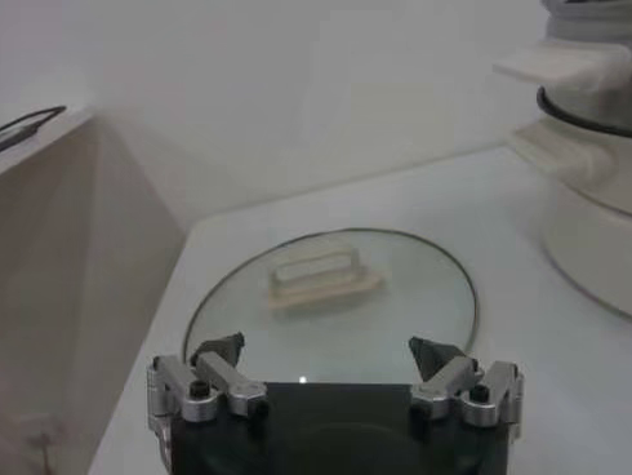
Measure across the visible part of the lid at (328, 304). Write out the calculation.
Actual size ≈ 27.8 cm
Edges: (201, 303), (475, 307)
Size in the image = √((475 - 201)² + (307 - 303)²) = 274 px
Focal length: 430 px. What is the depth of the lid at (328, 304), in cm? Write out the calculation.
Depth = focal length × actual size / size in the image = 430 × 27.8 / 274 = 43.6 cm
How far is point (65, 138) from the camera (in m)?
0.588
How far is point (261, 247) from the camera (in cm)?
53.7
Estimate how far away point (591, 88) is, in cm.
24.1
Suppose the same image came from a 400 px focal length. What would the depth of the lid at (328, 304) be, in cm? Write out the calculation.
Depth = focal length × actual size / size in the image = 400 × 27.8 / 274 = 40.6 cm
